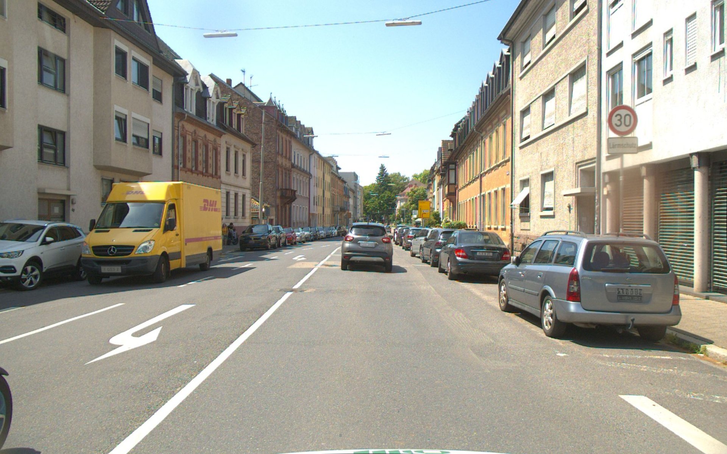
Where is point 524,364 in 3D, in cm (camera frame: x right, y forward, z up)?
(173, 681, -150)

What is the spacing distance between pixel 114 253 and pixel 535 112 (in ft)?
56.4

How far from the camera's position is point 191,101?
38.6m

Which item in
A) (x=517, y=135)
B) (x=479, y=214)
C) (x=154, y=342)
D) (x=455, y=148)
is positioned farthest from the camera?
(x=455, y=148)

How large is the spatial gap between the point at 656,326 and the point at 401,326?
3.63 meters

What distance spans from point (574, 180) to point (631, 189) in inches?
118

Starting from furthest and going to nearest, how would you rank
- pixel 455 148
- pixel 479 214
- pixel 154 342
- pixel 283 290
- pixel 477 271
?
pixel 455 148 > pixel 479 214 > pixel 477 271 > pixel 283 290 > pixel 154 342

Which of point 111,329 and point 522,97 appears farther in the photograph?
point 522,97

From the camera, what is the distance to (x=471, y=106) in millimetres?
45725

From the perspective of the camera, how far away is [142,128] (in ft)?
98.0

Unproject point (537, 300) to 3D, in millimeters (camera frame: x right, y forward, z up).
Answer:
(2586, 9383, -1126)

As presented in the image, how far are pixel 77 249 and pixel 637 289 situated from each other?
1474 centimetres

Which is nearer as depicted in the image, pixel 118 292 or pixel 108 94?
pixel 118 292

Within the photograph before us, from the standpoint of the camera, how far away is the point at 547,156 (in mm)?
23260

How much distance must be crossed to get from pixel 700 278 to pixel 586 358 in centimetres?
665

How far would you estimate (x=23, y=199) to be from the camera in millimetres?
21361

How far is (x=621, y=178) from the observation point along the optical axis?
1740 cm

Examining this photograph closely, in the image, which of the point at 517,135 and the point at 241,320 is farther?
the point at 517,135

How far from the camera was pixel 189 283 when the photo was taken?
1577cm

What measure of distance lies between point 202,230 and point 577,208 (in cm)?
1217

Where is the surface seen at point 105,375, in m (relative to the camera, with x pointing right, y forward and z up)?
(-2.69, 6.23, -1.48)

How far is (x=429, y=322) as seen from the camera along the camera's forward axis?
980cm

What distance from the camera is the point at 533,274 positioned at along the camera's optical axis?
31.8ft
